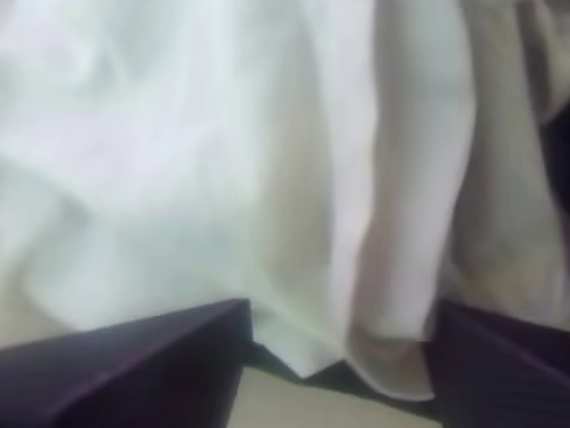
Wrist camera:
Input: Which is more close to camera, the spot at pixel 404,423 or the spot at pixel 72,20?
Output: The spot at pixel 72,20.
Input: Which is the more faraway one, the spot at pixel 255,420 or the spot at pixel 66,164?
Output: The spot at pixel 255,420.
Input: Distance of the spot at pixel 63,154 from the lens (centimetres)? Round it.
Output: Approx. 13 centimeters.
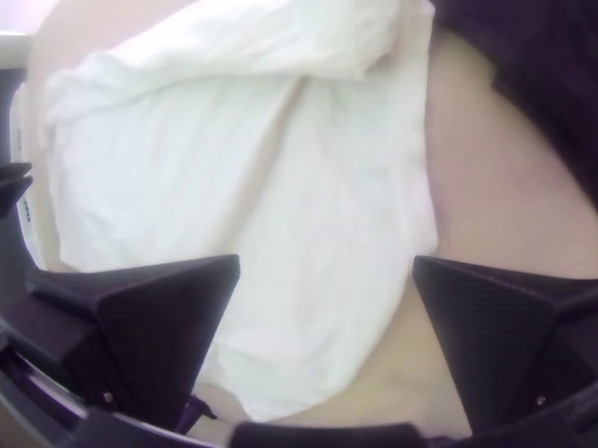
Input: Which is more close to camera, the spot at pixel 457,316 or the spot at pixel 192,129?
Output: The spot at pixel 457,316.
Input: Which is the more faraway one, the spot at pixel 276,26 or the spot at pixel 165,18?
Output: The spot at pixel 165,18.
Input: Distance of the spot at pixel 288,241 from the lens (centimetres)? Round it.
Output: Approx. 21 centimeters.
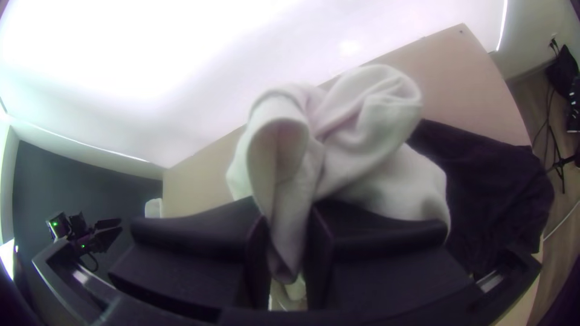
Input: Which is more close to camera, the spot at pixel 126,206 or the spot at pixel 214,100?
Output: The spot at pixel 214,100.
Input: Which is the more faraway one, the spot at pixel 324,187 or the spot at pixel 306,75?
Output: The spot at pixel 306,75.
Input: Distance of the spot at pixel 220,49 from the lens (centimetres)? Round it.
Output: Approx. 44 centimeters.
